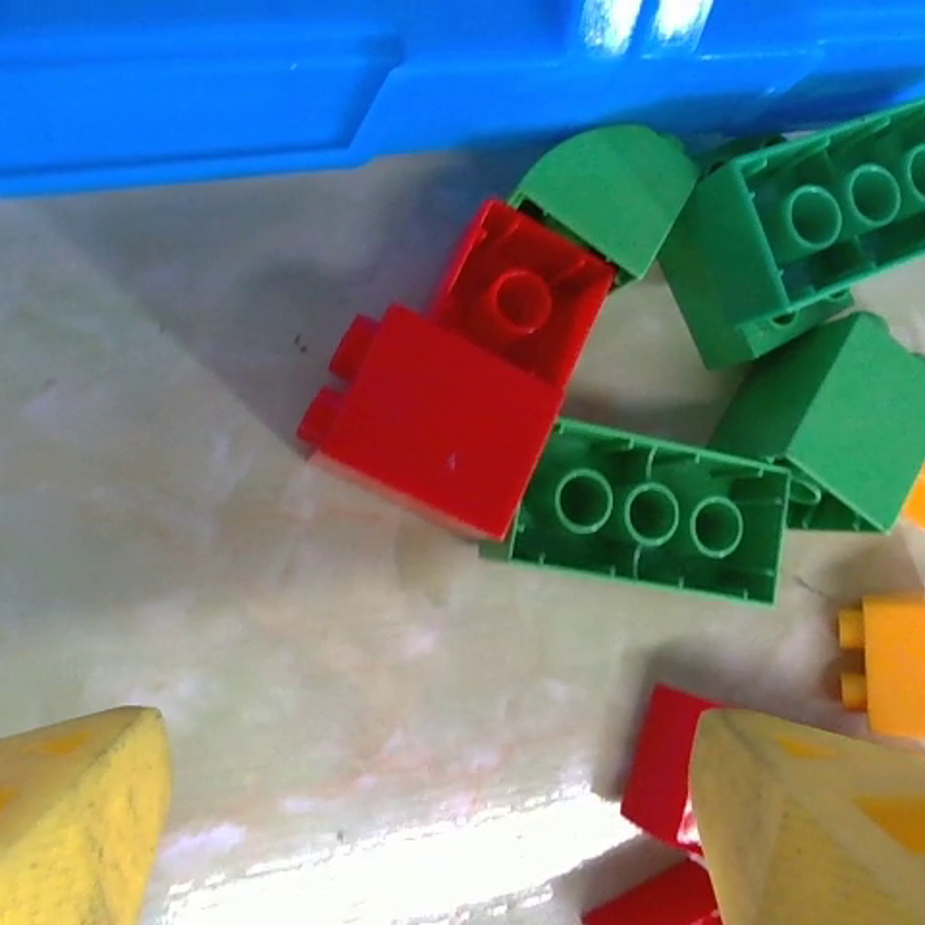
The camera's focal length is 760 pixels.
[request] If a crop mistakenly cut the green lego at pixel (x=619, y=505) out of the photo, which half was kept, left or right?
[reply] left
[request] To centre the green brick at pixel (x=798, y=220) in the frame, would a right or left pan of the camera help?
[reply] right
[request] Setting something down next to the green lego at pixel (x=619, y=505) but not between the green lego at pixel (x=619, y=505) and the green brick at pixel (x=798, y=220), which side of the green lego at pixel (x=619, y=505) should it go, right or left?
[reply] left
